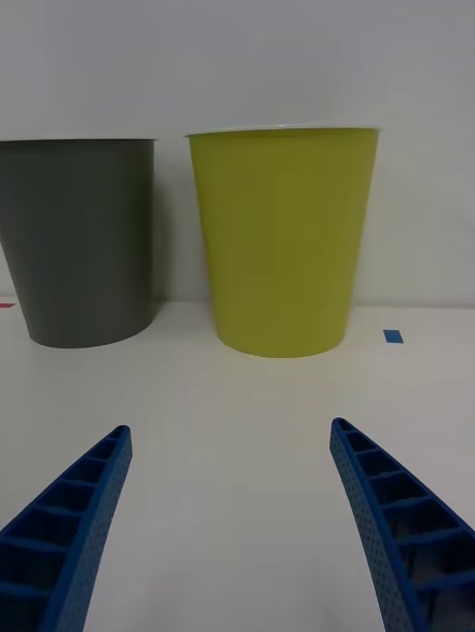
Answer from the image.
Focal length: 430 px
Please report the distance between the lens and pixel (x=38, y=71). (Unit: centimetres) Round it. around 54 centimetres
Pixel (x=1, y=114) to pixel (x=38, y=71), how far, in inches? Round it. around 3 inches
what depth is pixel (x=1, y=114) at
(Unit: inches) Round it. around 23 inches
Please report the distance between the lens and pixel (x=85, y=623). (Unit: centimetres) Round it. around 20 centimetres
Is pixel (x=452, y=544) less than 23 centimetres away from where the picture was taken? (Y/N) Y
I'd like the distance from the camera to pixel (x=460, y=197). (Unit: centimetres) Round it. around 54 centimetres
